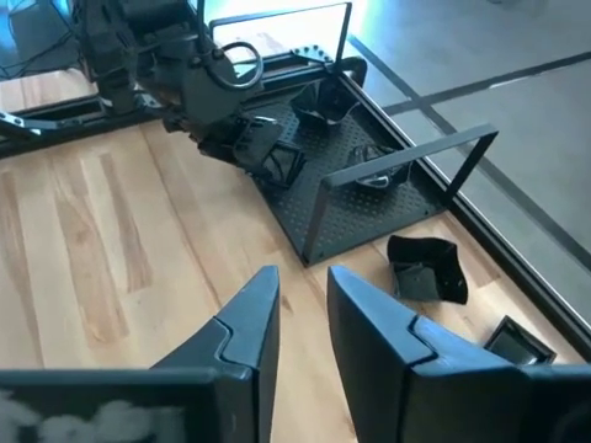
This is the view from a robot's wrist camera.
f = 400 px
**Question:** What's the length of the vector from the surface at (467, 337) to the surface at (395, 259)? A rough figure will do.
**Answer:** 12 centimeters

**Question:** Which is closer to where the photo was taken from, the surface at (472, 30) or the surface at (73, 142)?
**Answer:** the surface at (73, 142)

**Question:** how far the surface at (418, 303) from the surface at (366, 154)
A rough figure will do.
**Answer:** 22 centimeters

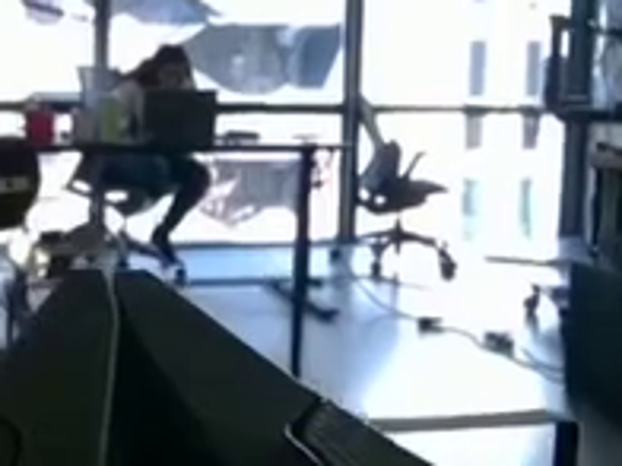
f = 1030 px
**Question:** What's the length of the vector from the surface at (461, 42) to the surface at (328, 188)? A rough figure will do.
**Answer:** 100 centimeters

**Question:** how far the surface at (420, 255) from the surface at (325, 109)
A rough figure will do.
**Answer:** 86 centimeters

